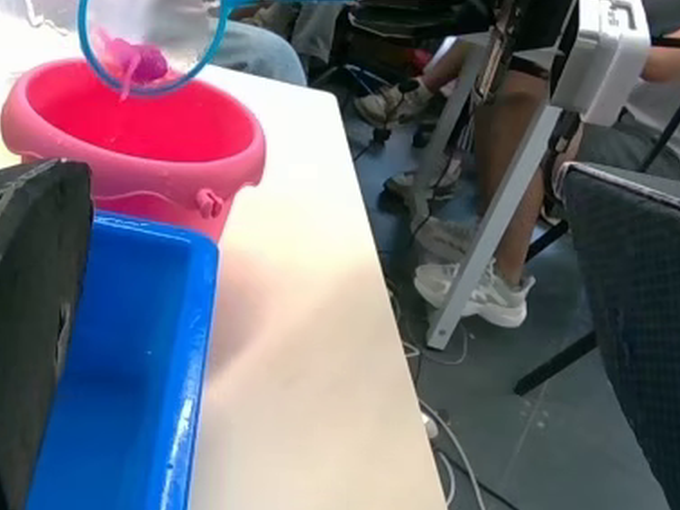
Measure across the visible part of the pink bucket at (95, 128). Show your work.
Real size ≈ 10.5 cm
Endpoints: (6, 104), (260, 175)
Size in pixels = √((260 - 6)² + (175 - 104)²) = 264 px
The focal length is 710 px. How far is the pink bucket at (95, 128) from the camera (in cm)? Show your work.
Depth = focal length × real size / size in pixels = 710 × 10.5 / 264 = 28.2 cm
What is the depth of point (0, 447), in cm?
6.6
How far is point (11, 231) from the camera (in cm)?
6.8
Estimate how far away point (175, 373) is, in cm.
19.3
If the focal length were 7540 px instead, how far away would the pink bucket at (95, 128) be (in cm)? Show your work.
Depth = focal length × real size / size in pixels = 7540 × 10.5 / 264 = 299.9 cm
